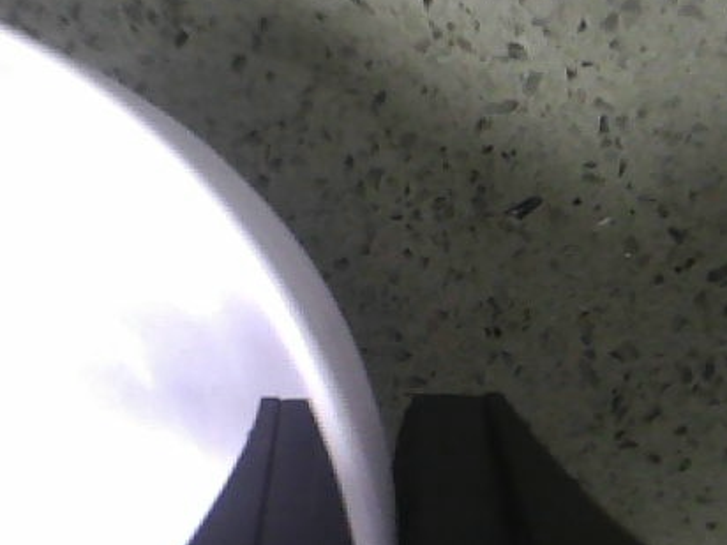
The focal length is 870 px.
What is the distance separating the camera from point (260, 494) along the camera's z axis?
9.3 centimetres

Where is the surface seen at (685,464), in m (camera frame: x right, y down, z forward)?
(0.053, 0.031, 0.145)

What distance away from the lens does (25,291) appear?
150 mm

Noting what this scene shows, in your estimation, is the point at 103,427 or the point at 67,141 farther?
the point at 103,427

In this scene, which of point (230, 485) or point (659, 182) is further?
point (659, 182)

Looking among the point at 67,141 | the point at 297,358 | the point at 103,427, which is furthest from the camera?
the point at 103,427

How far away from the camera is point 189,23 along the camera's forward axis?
0.140 meters

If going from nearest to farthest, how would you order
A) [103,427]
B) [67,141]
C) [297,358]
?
1. [297,358]
2. [67,141]
3. [103,427]

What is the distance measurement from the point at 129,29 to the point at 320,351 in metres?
0.080

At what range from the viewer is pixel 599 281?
0.461ft

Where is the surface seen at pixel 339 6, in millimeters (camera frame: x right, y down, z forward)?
(-4, -42, 137)

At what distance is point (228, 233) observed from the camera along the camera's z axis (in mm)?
88

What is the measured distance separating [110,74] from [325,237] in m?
0.046

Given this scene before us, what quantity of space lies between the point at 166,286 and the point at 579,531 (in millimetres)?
80

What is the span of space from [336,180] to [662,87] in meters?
0.053

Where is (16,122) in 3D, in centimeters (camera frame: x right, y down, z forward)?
(-4.9, -2.1, 12.5)

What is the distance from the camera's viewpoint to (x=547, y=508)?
9.0 centimetres

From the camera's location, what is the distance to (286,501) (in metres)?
0.092

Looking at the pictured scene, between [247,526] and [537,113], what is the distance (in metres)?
0.080

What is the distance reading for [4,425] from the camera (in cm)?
15.7

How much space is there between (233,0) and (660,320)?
0.281 ft

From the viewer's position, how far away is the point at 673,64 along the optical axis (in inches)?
5.23
